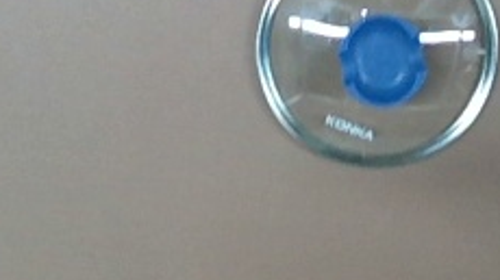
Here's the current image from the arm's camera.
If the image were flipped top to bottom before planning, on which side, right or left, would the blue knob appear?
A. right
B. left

A

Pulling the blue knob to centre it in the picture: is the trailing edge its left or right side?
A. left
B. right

B

